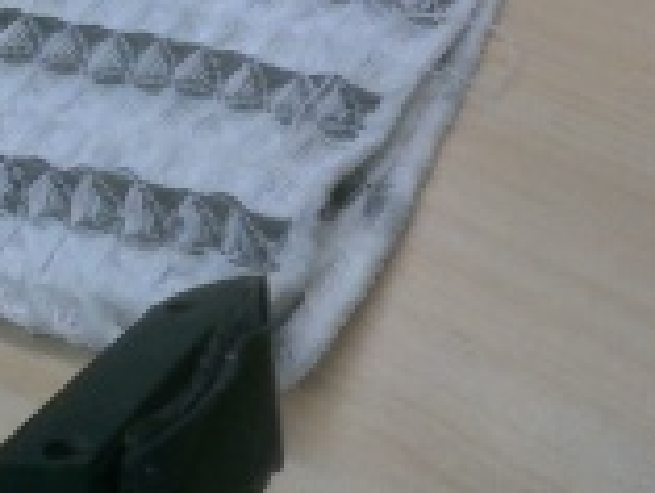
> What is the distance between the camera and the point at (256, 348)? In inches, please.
Around 3.6 in.
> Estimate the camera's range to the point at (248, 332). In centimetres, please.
Around 9.1 cm.
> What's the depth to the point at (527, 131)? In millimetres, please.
Around 168 mm.
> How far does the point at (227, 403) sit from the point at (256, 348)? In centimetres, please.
Around 0.8 cm.
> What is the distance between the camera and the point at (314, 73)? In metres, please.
Around 0.181 m.
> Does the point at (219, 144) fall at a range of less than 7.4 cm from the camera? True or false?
False.
